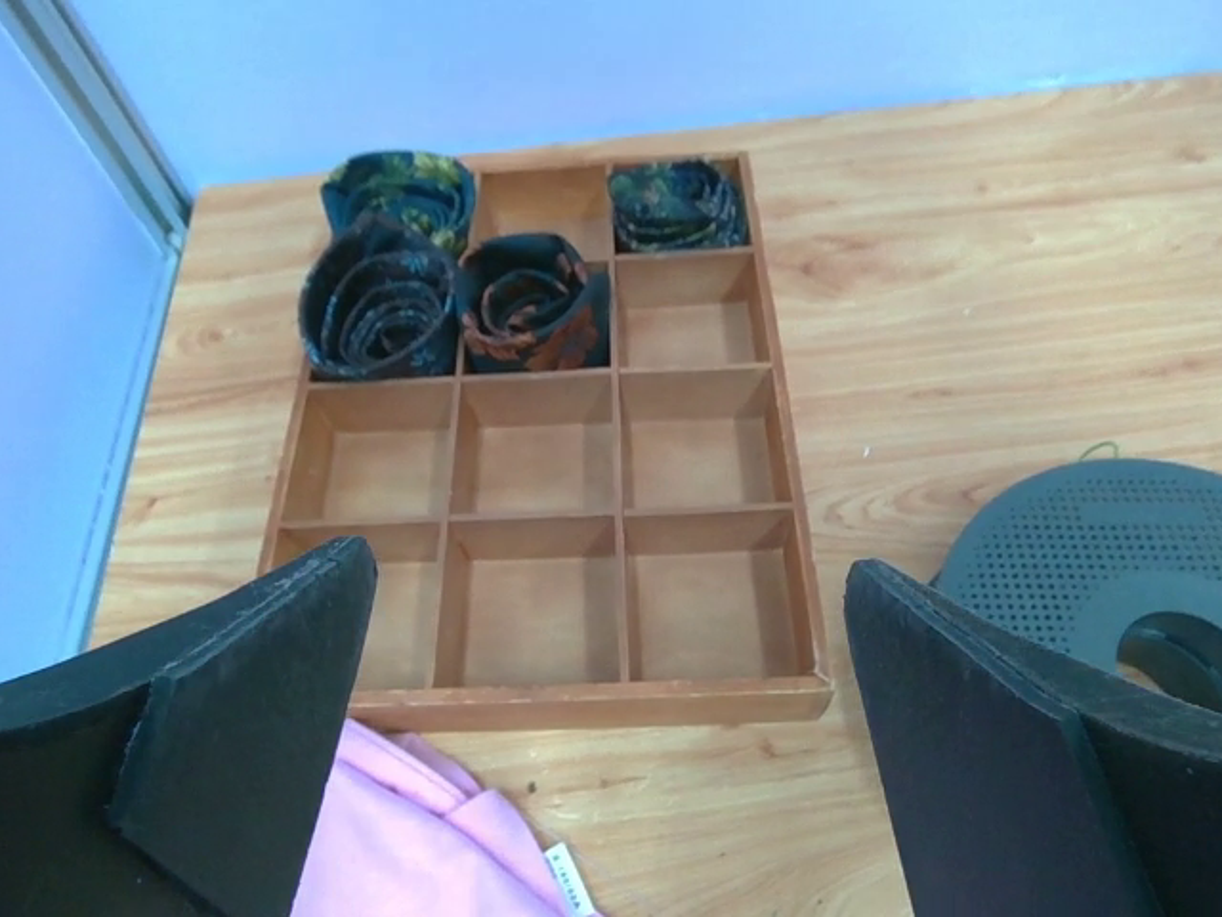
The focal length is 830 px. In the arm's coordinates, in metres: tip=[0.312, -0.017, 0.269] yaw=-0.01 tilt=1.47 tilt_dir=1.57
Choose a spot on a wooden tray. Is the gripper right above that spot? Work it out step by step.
Wooden tray: pixel (671, 572)
Where the gripper would land: (656, 837)
Offset right in the image: about 0.009 m
Offset up in the image: about 0.125 m
Image right, in the arm's axes = (cos(yaw), sin(yaw)) = (cos(-0.01), sin(-0.01)) = (1.000, -0.010)
Image up, in the arm's axes = (-sin(yaw), cos(yaw)) = (0.010, 1.000)
Move = offset right * image right + offset up * image up = 0.009 * (1.000, -0.010) + 0.125 * (0.010, 1.000) = (0.010, 0.125) m
Target = tip + move = (0.312, -0.017) + (0.010, 0.125) = (0.322, 0.108) m
Distance to move = sqrt(0.010^2 + 0.125^2) = 0.125 m
Lined up (within 0.02 m)? 0.125 >= 0.02, so no
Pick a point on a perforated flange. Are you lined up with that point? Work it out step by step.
Perforated flange: pixel (1121, 545)
Where the gripper would land: (656, 837)
Offset right in the image: about 0.201 m
Offset up in the image: about 0.102 m
Image right, in the arm's axes = (cos(yaw), sin(yaw)) = (cos(-0.01), sin(-0.01)) = (1.000, -0.010)
Image up, in the arm's axes = (-sin(yaw), cos(yaw)) = (0.010, 1.000)
Move = offset right * image right + offset up * image up = 0.201 * (1.000, -0.010) + 0.102 * (0.010, 1.000) = (0.202, 0.100) m
Target = tip + move = (0.312, -0.017) + (0.202, 0.100) = (0.514, 0.083) m
Distance to move = sqrt(0.202^2 + 0.100^2) = 0.225 m
Lined up (within 0.02 m)? 0.225 >= 0.02, so no
